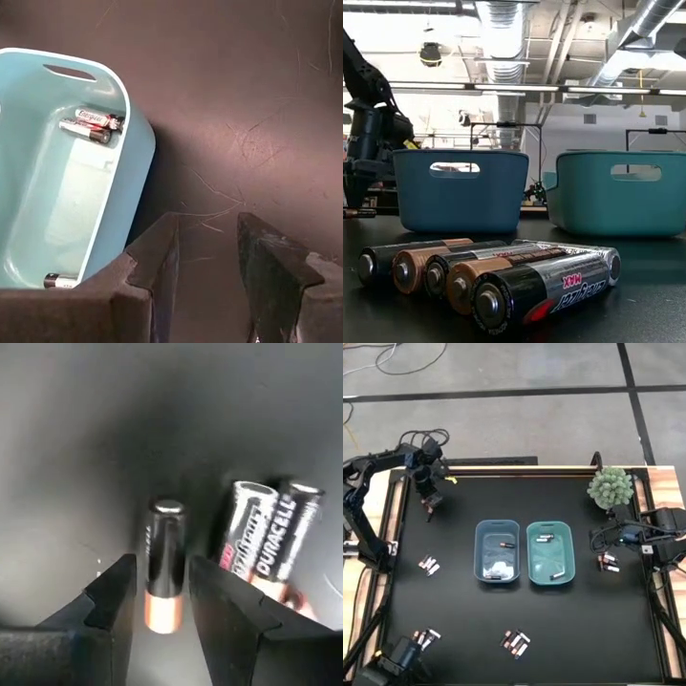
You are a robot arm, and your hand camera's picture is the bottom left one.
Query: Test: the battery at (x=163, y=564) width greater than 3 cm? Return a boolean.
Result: false
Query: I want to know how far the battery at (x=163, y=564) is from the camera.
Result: 10.3 cm
